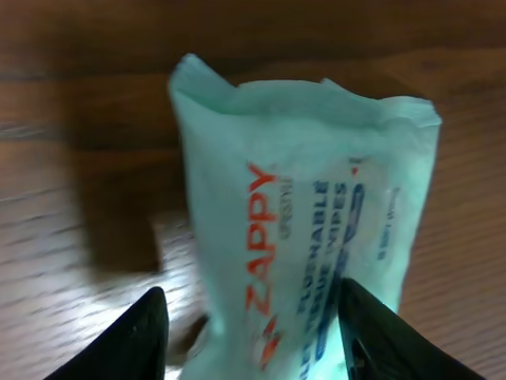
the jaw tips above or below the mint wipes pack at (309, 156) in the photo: below
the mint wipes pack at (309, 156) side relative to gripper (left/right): right
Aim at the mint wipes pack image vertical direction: up
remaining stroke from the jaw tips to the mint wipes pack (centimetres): 1.6
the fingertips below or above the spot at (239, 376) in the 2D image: above
